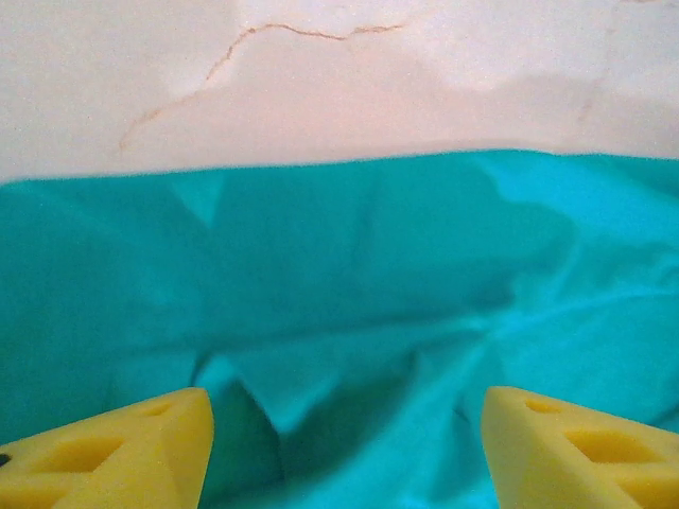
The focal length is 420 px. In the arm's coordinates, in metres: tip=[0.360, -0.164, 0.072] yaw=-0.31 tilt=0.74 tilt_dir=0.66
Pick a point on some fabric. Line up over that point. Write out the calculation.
Fabric: at (347, 302)
Going straight down, the gripper lands at: (280, 380)
Offset right in the picture ≈ 0.025 m
Offset up in the picture ≈ 0.025 m
Picture right, in the arm's axes = (cos(yaw), sin(yaw)) = (cos(-0.31), sin(-0.31)) = (0.952, -0.305)
Picture up, in the arm's axes = (-sin(yaw), cos(yaw)) = (0.305, 0.952)
Move = offset right · picture right + offset up · picture up = 0.025 · (0.952, -0.305) + 0.025 · (0.305, 0.952) = (0.031, 0.016) m
Goal = tip + move = (0.360, -0.164) + (0.031, 0.016) = (0.391, -0.148) m
Length of the move = √(0.031² + 0.016²) = 0.035 m
Lined up before the move (within 0.02 m)? 0.035 ≥ 0.02, so no
